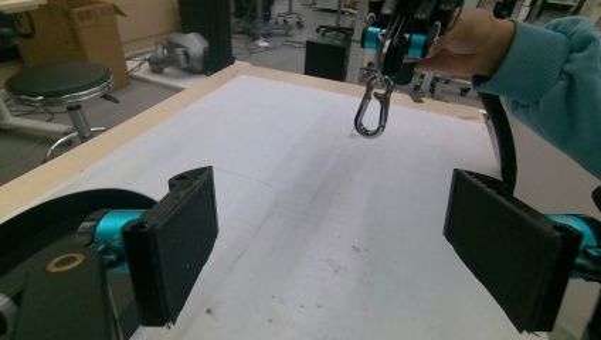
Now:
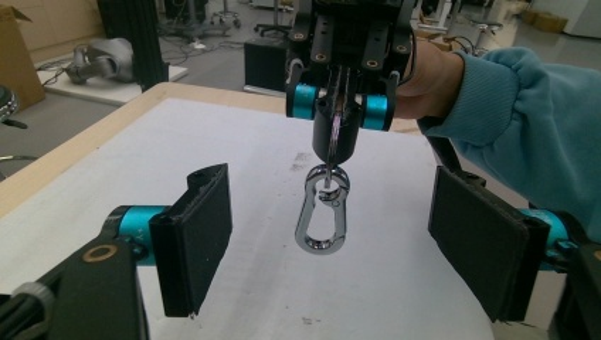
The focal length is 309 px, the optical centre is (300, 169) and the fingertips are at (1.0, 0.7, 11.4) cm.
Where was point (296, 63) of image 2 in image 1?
[371, 15]
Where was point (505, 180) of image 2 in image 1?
[548, 136]
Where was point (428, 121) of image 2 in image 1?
[478, 78]
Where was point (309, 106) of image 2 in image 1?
[375, 40]
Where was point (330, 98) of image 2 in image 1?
[388, 32]
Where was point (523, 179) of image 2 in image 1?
[565, 135]
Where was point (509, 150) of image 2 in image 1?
[554, 108]
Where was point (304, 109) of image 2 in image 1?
[371, 42]
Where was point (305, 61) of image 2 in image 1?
[377, 14]
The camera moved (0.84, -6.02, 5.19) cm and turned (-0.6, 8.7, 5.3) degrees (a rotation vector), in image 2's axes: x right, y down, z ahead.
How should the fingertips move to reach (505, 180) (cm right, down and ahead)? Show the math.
Same point in image 1: (548, 136)
Lens distortion: small
Without the rotation = (548, 136) rotated by (0.6, -8.7, -5.3) degrees = (475, 118)
Disparity in y = 118 − 180 = -62 px
Pixels from centre = 118 − 169 = -51 px
Depth = (focal length × move down − pixels from centre × move ahead) / disparity = (309 × (-6.02) − (-51) × 5.19) / (-62) = (-1860.18 − (-264.69)) / (-62) = -1595.49 / (-62) = 25.7 cm
Right of the camera ≈ 17.2 cm
Down from the camera ≈ 0.9 cm
Offset = (right, down, depth) − fingertips = (17.2, 0.9, 25.7) − (1.0, 0.7, 11.4) = (16.2, 0.2, 14.3) cm
Between the fingers? no
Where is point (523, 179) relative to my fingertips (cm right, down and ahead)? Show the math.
Same point in image 1: (565, 135)
Lens distortion: small
Without the rotation = (565, 135) rotated by (0.6, -8.7, -5.3) degrees = (489, 116)
Disparity in y = 116 − 179 = -63 px
Pixels from centre = 116 − 169 = -53 px
Depth = (focal length × move down − pixels from centre × move ahead) / disparity = (309 × (-6.02) − (-53) × 5.19) / (-63) = (-1860.18 − (-275.07)) / (-63) = -1585.11 / (-63) = 25.2 cm
Right of the camera ≈ 18.4 cm
Down from the camera ≈ 0.8 cm
Offset = (right, down, depth) − fingertips = (18.4, 0.8, 25.2) − (1.0, 0.7, 11.4) = (17.4, 0.1, 13.8) cm
Between the fingers? no
